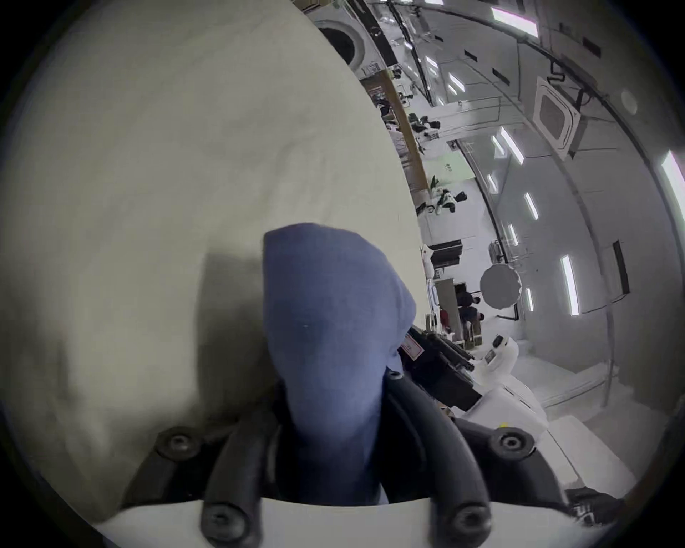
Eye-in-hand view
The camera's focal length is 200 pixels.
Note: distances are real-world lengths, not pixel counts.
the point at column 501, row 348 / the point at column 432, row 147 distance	285.8 inches
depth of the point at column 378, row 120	27.3 inches
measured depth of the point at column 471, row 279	304.3 inches
